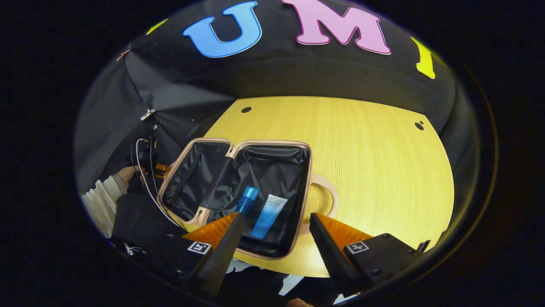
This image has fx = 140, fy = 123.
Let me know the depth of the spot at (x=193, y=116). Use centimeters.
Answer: around 68.1 centimeters
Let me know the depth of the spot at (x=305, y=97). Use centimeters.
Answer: around 61.8 centimeters
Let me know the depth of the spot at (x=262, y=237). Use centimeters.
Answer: around 25.5 centimeters
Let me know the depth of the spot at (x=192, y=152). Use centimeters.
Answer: around 43.4 centimeters
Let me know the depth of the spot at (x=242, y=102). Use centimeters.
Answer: around 75.7 centimeters
